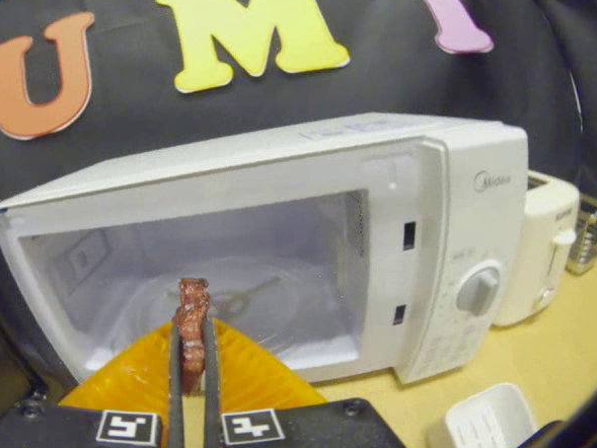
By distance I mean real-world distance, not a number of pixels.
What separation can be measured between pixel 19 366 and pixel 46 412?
22.6 cm

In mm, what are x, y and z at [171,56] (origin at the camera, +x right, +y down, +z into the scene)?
(-231, -388, 540)

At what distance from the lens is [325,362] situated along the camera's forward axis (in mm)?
281

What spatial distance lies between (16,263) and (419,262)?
32.6 centimetres

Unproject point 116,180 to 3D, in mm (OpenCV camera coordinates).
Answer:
(-126, -34, 199)

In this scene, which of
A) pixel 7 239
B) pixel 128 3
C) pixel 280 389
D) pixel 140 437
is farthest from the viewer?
pixel 128 3

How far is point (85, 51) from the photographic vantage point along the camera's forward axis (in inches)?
19.08

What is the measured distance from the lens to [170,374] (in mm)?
99

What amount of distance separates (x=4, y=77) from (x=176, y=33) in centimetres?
43.9

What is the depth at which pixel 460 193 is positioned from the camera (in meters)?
0.199

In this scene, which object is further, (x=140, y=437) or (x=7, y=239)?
(x=7, y=239)

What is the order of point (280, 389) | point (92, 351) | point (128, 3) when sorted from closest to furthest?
1. point (280, 389)
2. point (92, 351)
3. point (128, 3)

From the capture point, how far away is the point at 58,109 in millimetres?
507

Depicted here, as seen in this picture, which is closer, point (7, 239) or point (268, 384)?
point (268, 384)

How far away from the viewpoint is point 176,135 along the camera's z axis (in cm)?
59.2

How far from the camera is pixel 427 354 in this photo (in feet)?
0.818

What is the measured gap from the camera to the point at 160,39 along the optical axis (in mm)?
523

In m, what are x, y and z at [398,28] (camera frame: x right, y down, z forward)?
(0.272, -0.462, 0.586)

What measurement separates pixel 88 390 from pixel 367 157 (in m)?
0.205

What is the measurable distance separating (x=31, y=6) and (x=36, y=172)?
493 millimetres

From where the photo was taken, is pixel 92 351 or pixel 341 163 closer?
pixel 341 163

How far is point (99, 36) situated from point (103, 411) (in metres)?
0.751

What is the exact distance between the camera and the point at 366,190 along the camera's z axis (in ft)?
0.732
